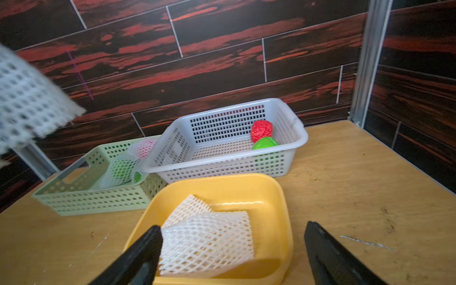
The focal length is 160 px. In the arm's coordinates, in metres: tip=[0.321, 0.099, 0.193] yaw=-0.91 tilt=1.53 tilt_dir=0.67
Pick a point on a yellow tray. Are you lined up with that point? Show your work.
Yellow tray: pixel (252, 193)
Going straight down, the gripper lands: below the picture
Error right in the picture: about 0.009 m
Error up in the picture: about 0.176 m
Picture right, in the arm's axes = (cos(yaw), sin(yaw)) = (cos(-0.91), sin(-0.91)) = (0.614, -0.790)
Picture up, in the arm's axes = (-sin(yaw), cos(yaw)) = (0.790, 0.614)
Move = error right * picture right + error up * picture up = 0.009 * (0.614, -0.790) + 0.176 * (0.790, 0.614) = (0.145, 0.101) m
New position = tip + move = (0.321, 0.099) + (0.145, 0.101) = (0.466, 0.200) m
Length of the move = sqrt(0.145^2 + 0.101^2) = 0.177 m
Lined up (within 0.02 m)? 0.177 >= 0.02, so no
